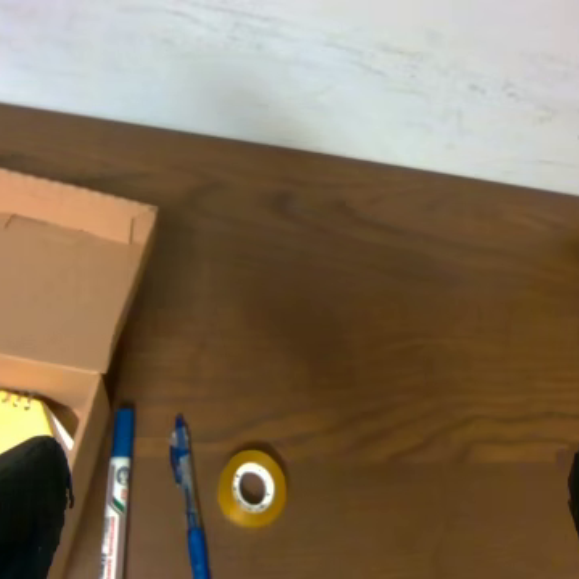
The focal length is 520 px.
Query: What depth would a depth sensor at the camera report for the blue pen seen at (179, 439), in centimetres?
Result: 42.9 cm
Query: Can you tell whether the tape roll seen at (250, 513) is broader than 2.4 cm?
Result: Yes
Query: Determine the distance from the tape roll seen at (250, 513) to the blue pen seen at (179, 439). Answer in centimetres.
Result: 8.3 cm
